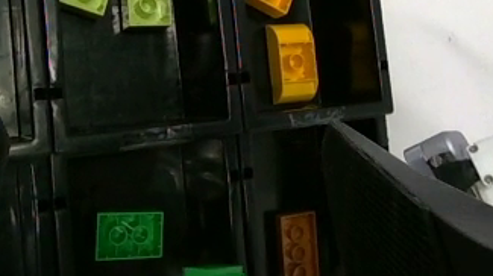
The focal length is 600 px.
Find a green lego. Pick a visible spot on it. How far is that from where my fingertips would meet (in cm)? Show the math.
Where the fingertips would meet: pixel (162, 129), depth: about 14.9 cm
Green lego: pixel (132, 235), depth: about 40.9 cm
Forward = object depth - fingertip depth = 40.9 - 14.9 = 26.0 cm
Right of the fingertips: about -3.1 cm
Down from the fingertips: about 10.5 cm
Distance = sqrt(forward^2 + right^2 + down^2) = sqrt(26.0^2 + (-3.1)^2 + 10.5^2) = 28.2 cm
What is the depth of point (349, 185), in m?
0.12
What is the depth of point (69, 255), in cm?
33.9
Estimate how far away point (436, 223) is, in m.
0.08
